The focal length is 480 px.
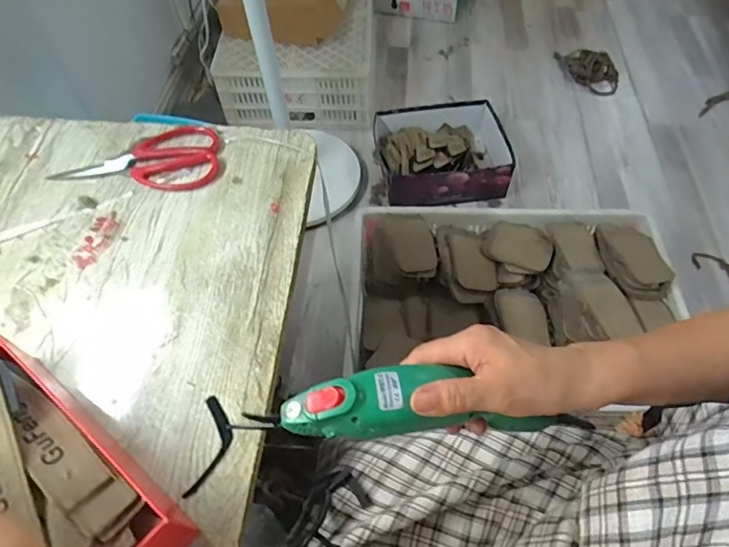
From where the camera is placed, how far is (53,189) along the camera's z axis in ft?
1.947

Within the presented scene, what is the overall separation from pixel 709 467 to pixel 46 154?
0.737 meters

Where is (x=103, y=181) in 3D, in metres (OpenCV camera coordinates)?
(-0.303, -0.108, 0.596)

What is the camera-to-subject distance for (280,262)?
516mm

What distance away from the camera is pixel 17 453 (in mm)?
355

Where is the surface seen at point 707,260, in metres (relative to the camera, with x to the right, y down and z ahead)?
(0.847, -0.031, 1.113)

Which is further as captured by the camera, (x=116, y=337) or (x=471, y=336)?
(x=116, y=337)

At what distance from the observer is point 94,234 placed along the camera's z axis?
553 millimetres

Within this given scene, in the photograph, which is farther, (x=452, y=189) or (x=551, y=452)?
(x=452, y=189)

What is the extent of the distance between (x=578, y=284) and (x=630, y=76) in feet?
3.343

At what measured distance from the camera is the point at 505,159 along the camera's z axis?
133.2cm

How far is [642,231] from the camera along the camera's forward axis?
3.134ft

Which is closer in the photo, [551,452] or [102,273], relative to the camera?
[551,452]

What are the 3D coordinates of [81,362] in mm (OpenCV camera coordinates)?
(-254, 81, 461)

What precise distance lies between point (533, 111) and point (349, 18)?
621mm

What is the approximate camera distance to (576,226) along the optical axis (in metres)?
0.957

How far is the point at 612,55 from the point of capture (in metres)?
1.534

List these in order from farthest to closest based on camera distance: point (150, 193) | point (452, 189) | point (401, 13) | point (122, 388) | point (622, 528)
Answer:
point (401, 13) → point (452, 189) → point (150, 193) → point (122, 388) → point (622, 528)

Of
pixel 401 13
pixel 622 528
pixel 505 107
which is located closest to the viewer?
pixel 622 528

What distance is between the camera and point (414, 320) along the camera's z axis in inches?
36.58

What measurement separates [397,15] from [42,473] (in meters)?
1.925

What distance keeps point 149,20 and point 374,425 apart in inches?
62.27

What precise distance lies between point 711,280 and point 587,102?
65.7cm
